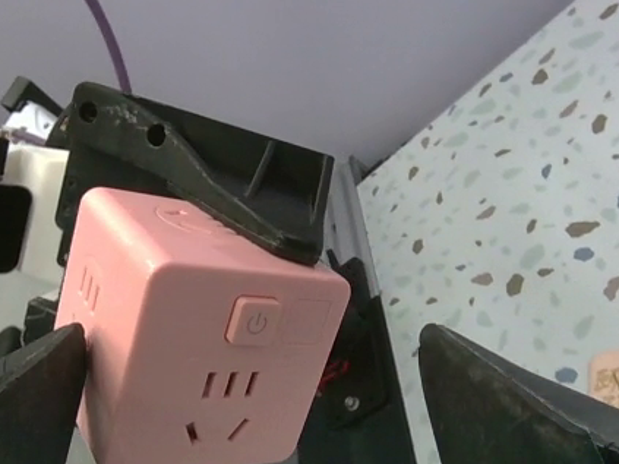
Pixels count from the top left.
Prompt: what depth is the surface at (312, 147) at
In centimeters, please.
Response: approximately 78.9 centimeters

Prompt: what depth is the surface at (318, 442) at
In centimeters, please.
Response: approximately 55.0 centimeters

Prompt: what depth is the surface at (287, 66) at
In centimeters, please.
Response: approximately 71.6 centimeters

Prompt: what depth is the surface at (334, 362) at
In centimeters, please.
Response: approximately 57.9 centimeters

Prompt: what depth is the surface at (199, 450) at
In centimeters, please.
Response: approximately 14.1 centimeters

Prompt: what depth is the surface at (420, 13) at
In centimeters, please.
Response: approximately 69.1 centimeters

